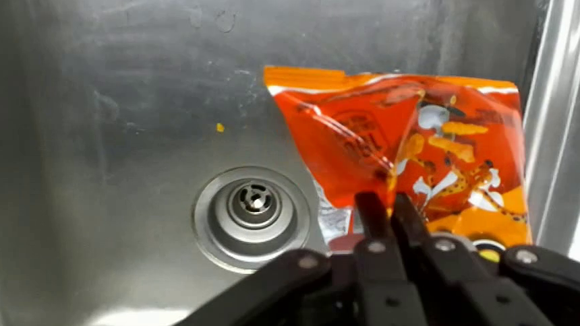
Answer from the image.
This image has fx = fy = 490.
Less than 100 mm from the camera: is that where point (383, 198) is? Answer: No.
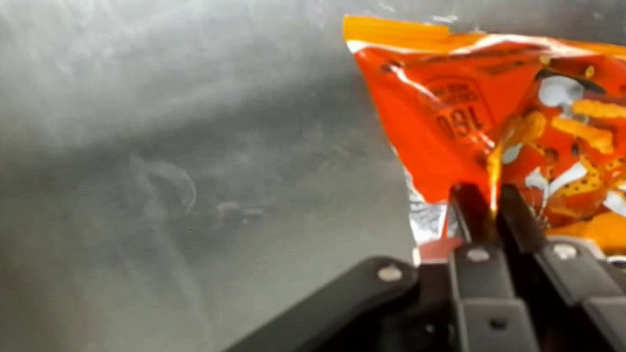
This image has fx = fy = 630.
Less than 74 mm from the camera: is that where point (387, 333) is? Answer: No.
